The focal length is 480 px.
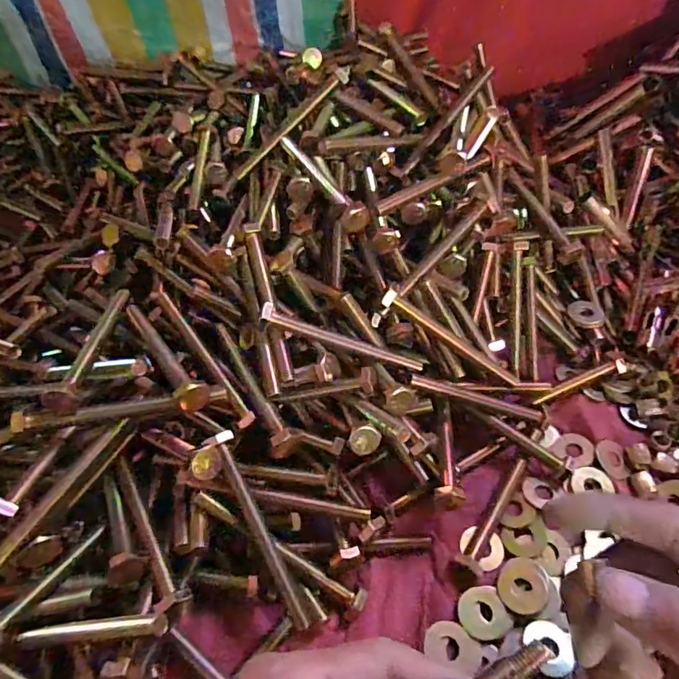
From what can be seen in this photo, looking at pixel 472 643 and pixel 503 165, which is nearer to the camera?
pixel 472 643

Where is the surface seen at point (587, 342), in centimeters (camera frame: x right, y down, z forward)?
(18.2, 0.2, 35.6)

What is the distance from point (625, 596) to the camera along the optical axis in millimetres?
180

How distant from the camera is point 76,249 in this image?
0.370 metres

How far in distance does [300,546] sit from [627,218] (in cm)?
33.8

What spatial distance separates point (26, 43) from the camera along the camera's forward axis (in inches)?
20.38

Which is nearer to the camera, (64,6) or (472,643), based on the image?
(472,643)

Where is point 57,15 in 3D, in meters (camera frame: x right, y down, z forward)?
(-0.286, -0.328, 0.490)

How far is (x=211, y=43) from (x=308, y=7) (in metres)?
0.115

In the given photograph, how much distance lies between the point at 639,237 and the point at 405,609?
314mm

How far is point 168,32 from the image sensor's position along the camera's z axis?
0.496 m

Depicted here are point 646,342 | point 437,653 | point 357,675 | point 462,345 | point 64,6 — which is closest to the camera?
point 357,675

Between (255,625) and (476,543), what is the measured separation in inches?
5.10

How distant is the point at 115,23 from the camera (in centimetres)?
49.0

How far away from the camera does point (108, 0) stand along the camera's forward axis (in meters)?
0.472

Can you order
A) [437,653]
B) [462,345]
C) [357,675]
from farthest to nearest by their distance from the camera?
[462,345]
[437,653]
[357,675]

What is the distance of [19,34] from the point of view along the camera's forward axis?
51.0 cm

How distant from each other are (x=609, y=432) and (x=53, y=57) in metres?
0.644

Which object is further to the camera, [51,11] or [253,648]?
[51,11]

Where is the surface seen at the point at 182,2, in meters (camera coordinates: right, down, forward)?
(-0.153, -0.328, 0.470)

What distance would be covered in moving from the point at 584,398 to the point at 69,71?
0.602 meters

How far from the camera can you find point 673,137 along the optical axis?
0.364 metres

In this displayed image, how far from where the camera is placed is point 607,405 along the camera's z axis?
0.331 meters
